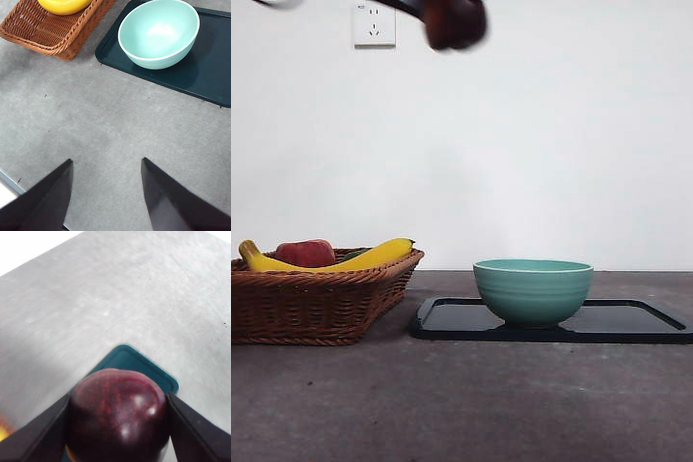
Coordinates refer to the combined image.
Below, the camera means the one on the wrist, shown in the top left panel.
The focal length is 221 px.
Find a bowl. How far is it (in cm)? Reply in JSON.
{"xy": [160, 32], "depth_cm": 38.4}
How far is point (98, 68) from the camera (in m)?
0.415
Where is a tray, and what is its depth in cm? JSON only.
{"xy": [220, 69], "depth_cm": 33.5}
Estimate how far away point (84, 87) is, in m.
0.406
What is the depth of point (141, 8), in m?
0.366
